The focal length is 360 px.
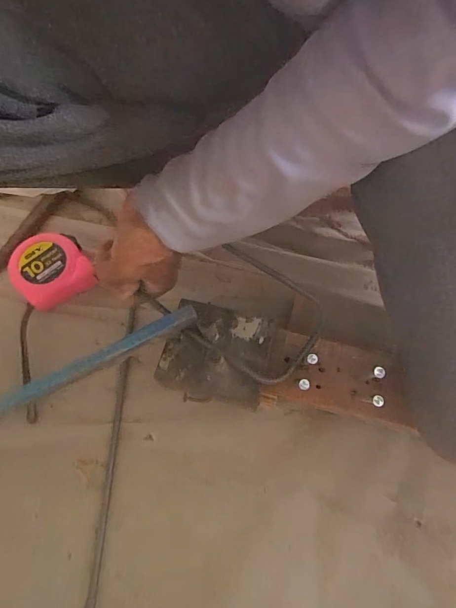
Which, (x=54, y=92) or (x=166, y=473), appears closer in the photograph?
(x=54, y=92)

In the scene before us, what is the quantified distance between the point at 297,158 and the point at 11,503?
42.2 centimetres

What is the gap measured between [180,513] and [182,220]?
276mm

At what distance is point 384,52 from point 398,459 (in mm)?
349

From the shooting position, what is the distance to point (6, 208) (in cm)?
50.1

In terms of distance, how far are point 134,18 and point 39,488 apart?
16.22 inches

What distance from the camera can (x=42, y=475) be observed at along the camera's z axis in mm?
377

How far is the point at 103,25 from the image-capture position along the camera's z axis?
0.187m

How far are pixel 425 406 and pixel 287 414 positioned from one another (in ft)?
0.573

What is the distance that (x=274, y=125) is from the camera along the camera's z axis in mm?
232

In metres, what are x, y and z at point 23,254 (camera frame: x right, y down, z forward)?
(-0.241, -0.059, 0.429)

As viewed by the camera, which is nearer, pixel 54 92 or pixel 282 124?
pixel 54 92

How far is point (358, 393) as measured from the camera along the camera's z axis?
0.316 m

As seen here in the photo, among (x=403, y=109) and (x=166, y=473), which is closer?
(x=403, y=109)

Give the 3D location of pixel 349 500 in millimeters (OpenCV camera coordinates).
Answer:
(119, 194, 357)

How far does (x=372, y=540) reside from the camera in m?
0.346

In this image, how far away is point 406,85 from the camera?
0.191 m

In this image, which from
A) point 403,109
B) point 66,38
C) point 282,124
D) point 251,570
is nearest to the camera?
point 66,38

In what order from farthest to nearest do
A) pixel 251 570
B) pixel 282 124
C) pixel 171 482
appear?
pixel 171 482 → pixel 251 570 → pixel 282 124

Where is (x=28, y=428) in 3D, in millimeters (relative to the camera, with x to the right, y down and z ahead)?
(-214, 133, 390)

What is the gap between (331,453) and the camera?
37.1 cm

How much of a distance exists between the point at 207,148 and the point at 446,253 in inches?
6.87

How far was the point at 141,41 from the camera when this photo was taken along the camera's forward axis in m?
0.203
